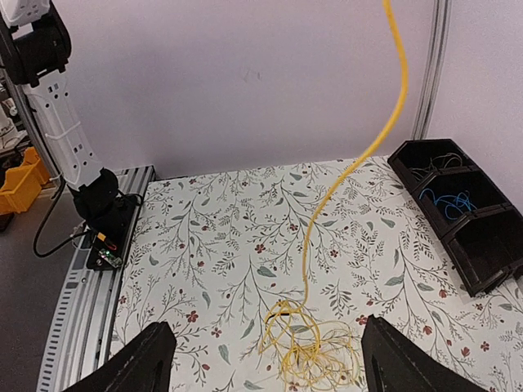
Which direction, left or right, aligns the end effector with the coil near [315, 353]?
right

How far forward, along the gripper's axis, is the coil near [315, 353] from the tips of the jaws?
approx. 14.4 centimeters

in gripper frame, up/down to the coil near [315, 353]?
down: 24.6 centimeters

